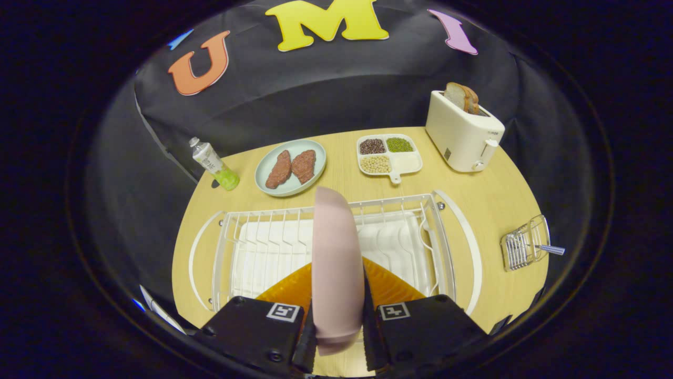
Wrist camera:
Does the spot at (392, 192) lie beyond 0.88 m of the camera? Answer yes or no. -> No.
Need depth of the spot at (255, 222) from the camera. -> 0.352 m or so.
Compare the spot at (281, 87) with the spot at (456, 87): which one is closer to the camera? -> Should be the spot at (456, 87).
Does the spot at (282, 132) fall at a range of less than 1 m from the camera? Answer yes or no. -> Yes.
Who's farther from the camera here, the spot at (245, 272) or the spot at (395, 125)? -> Probably the spot at (395, 125).
